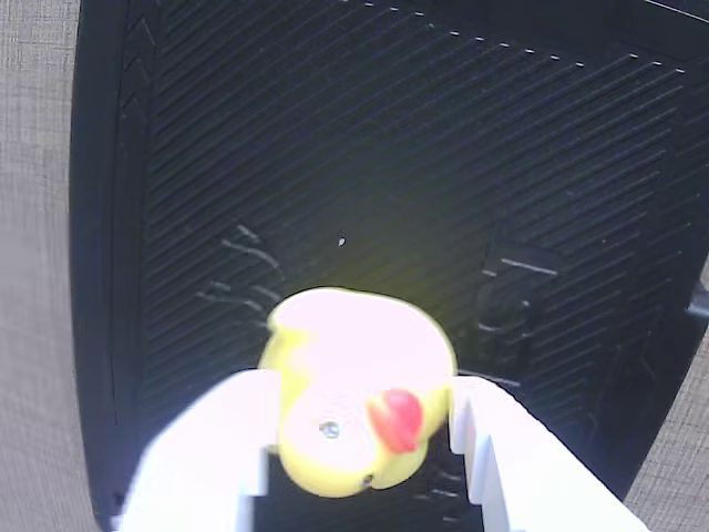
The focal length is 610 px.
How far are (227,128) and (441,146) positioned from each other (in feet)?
0.14

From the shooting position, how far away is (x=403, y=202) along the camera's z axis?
11.8cm

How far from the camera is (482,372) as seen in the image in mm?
132

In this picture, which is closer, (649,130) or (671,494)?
(649,130)

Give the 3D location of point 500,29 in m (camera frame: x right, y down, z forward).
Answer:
(0.018, -0.042, 0.101)

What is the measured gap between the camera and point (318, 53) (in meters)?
0.11

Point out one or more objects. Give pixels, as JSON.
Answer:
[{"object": "duck", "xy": [355, 389]}]

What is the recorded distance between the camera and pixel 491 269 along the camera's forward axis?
12.1 cm

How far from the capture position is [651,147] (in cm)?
10.6

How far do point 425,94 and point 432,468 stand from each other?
88 mm

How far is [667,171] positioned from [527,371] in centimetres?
5.4

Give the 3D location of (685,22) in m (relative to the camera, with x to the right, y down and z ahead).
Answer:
(0.054, -0.045, 0.094)

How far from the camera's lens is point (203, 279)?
131mm

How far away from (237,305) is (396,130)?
0.177ft

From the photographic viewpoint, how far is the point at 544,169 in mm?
111

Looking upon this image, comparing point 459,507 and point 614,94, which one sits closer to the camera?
point 614,94

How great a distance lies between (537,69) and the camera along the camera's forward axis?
0.10 meters
